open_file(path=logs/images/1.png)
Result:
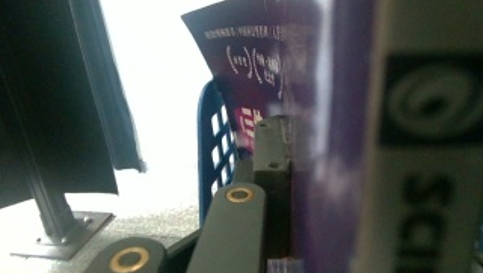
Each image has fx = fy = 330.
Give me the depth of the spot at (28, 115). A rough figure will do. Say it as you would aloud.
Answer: One hundred thirty-six centimetres.
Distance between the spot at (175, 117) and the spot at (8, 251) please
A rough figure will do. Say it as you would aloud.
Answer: Ninety-four centimetres.
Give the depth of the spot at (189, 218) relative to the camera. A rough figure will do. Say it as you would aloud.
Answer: One hundred fifty-seven centimetres.
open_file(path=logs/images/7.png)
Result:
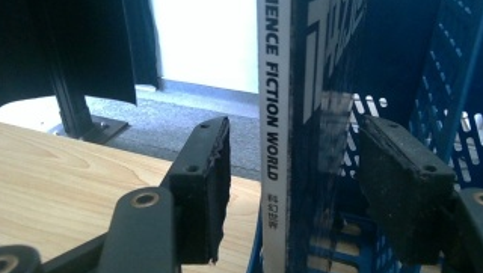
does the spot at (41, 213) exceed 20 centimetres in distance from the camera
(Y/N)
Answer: Y.
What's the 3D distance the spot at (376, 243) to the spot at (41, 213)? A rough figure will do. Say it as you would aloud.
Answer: Thirty-two centimetres.
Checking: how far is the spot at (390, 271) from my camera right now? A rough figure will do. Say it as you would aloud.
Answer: Twenty-one centimetres.
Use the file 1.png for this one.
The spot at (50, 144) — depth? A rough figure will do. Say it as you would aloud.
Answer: One hundred forty-five centimetres.
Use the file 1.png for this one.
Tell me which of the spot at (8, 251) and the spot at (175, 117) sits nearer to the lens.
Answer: The spot at (8, 251).
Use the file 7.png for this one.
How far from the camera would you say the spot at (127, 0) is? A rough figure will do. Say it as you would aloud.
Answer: One hundred sixty-six centimetres.
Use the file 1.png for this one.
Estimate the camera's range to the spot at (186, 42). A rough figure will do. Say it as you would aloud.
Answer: One hundred sixty-six centimetres.
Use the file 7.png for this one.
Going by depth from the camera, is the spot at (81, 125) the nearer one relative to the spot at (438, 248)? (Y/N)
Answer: N.
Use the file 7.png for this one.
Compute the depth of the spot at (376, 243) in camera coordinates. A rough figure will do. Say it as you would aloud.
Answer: Twenty-eight centimetres.
